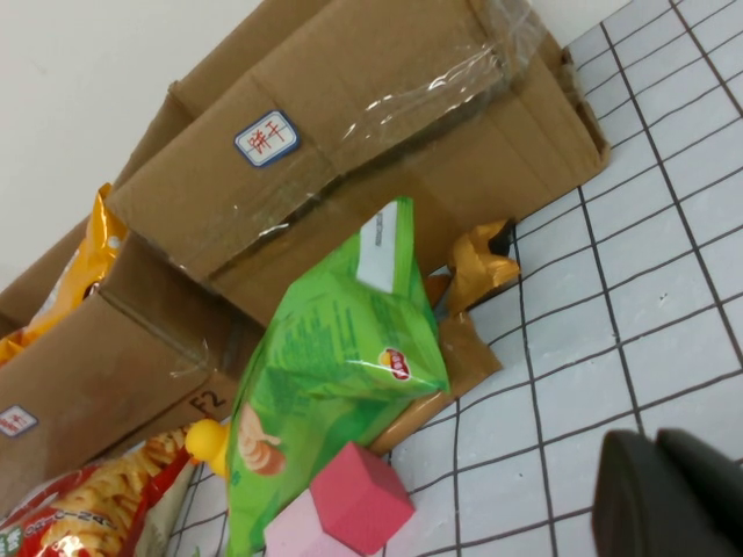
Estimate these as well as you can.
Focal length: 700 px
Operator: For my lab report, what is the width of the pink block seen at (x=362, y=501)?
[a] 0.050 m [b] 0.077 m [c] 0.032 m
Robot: a
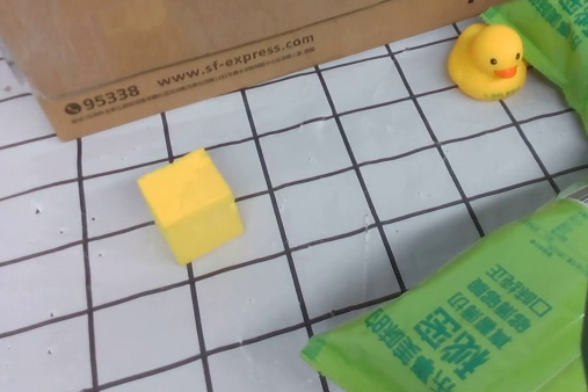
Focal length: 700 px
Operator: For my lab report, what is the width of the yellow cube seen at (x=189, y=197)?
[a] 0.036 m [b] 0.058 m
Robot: a
